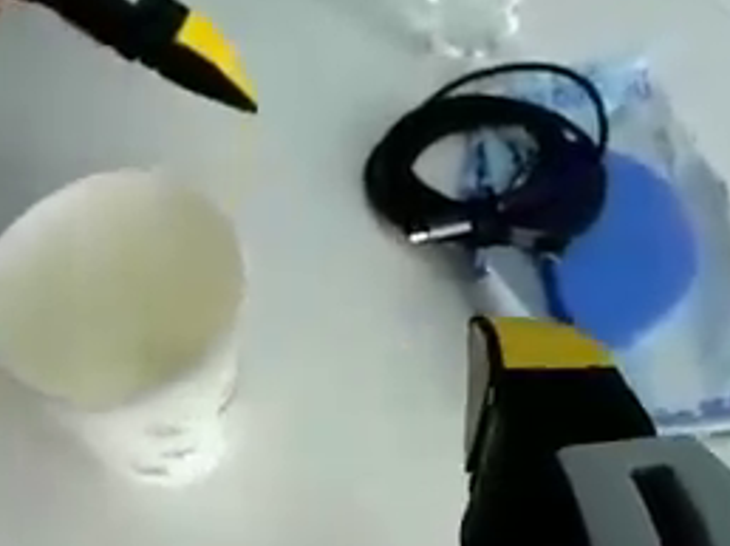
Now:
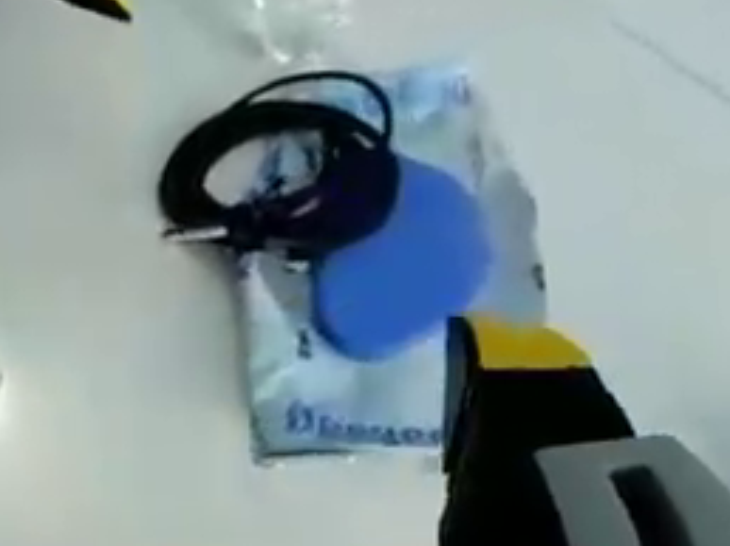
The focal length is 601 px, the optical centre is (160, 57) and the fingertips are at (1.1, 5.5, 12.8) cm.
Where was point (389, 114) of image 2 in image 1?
[599, 104]
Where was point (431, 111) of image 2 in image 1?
[617, 106]
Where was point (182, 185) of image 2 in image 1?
[394, 181]
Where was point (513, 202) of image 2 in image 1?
[706, 188]
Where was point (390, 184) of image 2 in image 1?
[601, 175]
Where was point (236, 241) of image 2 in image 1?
[475, 237]
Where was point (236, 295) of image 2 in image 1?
[475, 292]
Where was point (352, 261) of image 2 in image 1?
[580, 252]
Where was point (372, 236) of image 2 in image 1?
[592, 226]
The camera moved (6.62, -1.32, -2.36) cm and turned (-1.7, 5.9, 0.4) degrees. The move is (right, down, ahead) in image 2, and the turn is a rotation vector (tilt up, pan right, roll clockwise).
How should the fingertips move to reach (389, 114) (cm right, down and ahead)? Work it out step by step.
Same point in image 1: (599, 104)
Lens distortion: too large to triangulate
Depth ≈ 25.0 cm
Right of the camera ≈ 10.0 cm
Down from the camera ≈ 2.5 cm
Offset = (right, down, depth) − fingertips = (10.0, 2.5, 25.0) − (1.1, 5.5, 12.8) = (8.9, -3.0, 12.2) cm
Between the fingers? no
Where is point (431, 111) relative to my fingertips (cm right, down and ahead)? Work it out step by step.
Same point in image 1: (617, 106)
Lens distortion: too large to triangulate
Depth ≈ 28.5 cm
Right of the camera ≈ 13.9 cm
Down from the camera ≈ 2.8 cm
Offset = (right, down, depth) − fingertips = (13.9, 2.8, 28.5) − (1.1, 5.5, 12.8) = (12.8, -2.7, 15.7) cm
Between the fingers? no
